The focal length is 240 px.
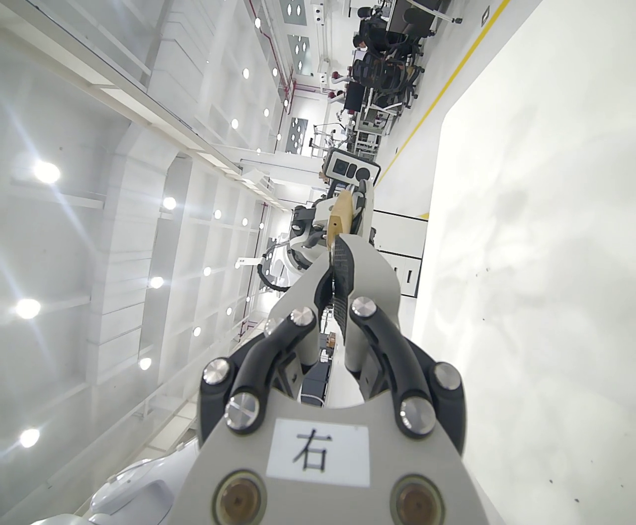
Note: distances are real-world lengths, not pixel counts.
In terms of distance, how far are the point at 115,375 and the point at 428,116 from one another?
5502mm

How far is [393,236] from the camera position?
2.078 m

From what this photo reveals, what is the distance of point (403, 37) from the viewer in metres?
3.280

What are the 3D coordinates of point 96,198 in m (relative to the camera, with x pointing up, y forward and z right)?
(0.678, 2.881, -2.870)

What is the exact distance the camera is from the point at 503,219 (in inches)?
11.28

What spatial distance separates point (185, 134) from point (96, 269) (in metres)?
2.258

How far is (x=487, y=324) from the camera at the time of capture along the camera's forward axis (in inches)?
11.25

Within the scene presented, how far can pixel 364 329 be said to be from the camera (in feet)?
0.268

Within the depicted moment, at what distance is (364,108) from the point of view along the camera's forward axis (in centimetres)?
424.2

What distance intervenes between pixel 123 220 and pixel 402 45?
15.524 feet

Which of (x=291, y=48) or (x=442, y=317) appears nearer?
(x=442, y=317)

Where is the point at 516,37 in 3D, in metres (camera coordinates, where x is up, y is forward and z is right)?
(0.292, 0.291, 0.271)

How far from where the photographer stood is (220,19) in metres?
3.856

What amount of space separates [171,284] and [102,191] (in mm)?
1784

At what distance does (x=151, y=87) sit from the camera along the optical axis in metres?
3.125

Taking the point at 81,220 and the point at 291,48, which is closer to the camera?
the point at 81,220

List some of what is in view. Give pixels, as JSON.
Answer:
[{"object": "thin key", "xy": [330, 246]}]

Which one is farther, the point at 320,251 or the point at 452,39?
the point at 452,39
